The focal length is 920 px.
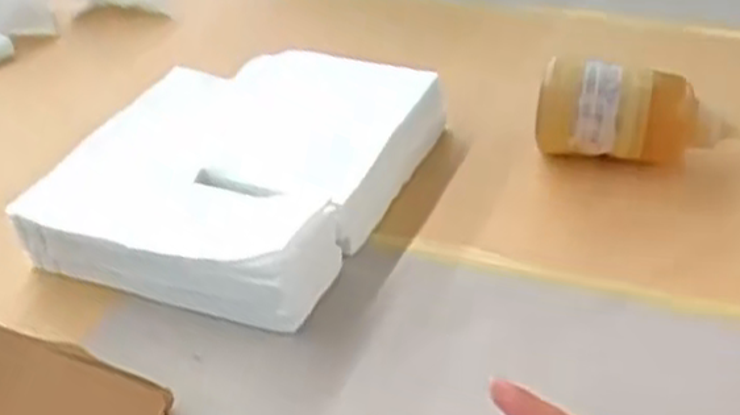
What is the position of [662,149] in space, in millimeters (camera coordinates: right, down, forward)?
(189, -37, 589)

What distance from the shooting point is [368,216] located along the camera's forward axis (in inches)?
21.37

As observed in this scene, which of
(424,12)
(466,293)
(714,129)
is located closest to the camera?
(466,293)

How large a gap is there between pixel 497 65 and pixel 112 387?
525mm

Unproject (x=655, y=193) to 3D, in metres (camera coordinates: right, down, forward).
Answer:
(0.190, -0.010, 0.610)

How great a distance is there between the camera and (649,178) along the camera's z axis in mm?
604

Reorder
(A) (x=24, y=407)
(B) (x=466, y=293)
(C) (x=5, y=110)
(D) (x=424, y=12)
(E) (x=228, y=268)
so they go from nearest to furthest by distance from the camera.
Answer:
1. (A) (x=24, y=407)
2. (E) (x=228, y=268)
3. (B) (x=466, y=293)
4. (C) (x=5, y=110)
5. (D) (x=424, y=12)

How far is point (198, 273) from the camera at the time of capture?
472 millimetres

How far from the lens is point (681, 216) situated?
617 mm

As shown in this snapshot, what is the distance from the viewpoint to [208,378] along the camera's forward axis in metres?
0.453

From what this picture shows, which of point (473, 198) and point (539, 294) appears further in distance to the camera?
point (473, 198)

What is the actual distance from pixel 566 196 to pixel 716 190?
0.318 ft

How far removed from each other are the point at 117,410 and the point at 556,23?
0.506 m

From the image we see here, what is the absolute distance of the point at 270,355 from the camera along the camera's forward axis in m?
0.467

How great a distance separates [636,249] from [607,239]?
2.1 cm

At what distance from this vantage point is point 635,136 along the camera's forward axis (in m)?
0.582

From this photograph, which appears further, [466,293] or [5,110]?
[5,110]

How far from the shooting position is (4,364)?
0.417 meters

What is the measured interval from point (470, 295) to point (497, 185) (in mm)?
135

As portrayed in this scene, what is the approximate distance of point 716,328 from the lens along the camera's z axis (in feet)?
1.577

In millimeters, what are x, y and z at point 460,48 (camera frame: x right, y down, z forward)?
(84, -148, 849)

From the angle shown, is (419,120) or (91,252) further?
(419,120)

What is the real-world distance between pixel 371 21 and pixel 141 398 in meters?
0.554
